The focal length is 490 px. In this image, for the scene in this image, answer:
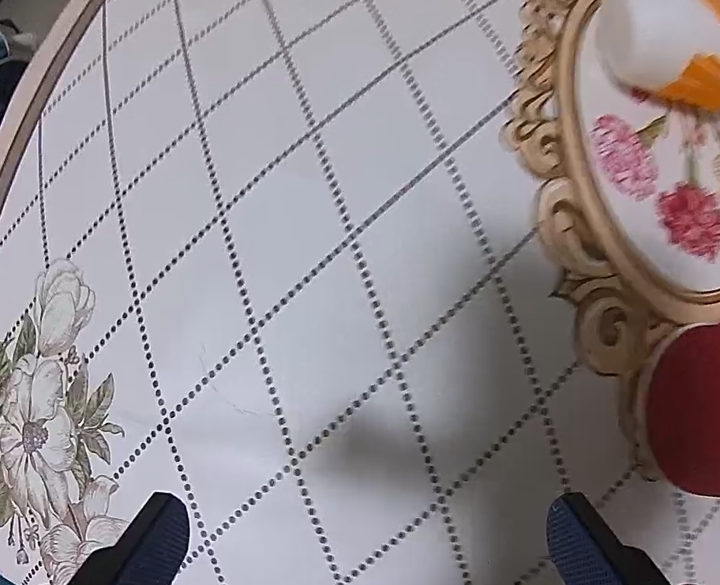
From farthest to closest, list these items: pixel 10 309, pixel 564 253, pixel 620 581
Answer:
pixel 10 309 > pixel 564 253 > pixel 620 581

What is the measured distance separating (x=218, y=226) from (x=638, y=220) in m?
0.22

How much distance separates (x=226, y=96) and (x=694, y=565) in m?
0.37

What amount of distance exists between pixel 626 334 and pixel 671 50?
153 millimetres

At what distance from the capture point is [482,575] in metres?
0.20

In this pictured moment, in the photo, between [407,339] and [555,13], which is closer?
[407,339]

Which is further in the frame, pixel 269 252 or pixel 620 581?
pixel 269 252

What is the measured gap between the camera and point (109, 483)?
0.22m

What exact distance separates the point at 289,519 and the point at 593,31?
1.107 feet

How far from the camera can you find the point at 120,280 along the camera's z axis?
24.4 cm

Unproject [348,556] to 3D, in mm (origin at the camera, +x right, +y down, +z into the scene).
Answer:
(-6, 125, 204)

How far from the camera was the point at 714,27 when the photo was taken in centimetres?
17.3

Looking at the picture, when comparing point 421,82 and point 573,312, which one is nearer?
point 573,312

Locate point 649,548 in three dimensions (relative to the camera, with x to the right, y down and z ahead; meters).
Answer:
(0.150, 0.126, 0.189)

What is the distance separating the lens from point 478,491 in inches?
8.13

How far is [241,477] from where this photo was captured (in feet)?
0.71

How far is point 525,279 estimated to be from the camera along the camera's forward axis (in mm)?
226

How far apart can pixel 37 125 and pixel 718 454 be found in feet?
1.45

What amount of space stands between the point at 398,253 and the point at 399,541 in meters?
0.14

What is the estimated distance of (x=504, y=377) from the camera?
0.22 meters

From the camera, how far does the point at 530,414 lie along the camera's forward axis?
21.2 cm

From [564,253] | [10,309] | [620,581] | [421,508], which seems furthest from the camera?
[10,309]

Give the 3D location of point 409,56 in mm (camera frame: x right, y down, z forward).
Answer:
(28, -138, 256)
